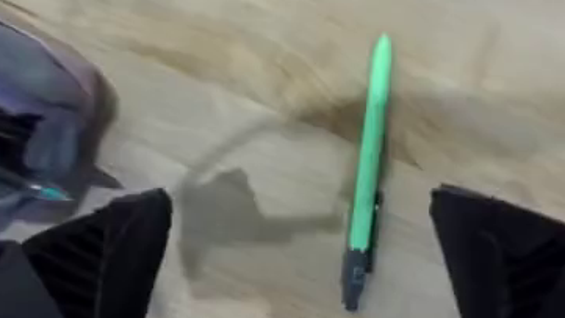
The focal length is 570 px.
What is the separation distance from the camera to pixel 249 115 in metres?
0.308

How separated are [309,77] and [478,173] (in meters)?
0.104

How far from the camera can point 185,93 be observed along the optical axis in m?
0.309

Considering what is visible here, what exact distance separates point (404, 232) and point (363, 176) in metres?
0.039

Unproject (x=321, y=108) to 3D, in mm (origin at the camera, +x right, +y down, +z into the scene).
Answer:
(21, -27, 307)

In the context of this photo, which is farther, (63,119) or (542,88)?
(542,88)

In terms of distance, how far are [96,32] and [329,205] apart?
0.156 m

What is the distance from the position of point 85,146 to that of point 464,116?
0.668 ft

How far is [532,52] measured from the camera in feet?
0.997

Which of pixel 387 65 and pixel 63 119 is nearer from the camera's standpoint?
pixel 63 119

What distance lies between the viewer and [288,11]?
0.307 meters

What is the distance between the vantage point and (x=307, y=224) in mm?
307

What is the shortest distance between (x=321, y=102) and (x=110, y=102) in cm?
11.3

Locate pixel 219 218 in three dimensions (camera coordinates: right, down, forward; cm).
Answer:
(-3.4, 3.2, 30.9)

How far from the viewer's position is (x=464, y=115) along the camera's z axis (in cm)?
30.5

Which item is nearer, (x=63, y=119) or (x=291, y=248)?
(x=63, y=119)

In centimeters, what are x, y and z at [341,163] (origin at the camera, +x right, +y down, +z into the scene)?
(3.2, 0.3, 30.7)

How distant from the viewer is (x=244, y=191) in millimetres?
308

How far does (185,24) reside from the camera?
30.8 centimetres

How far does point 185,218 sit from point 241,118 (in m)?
0.062

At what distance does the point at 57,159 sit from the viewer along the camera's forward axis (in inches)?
10.80
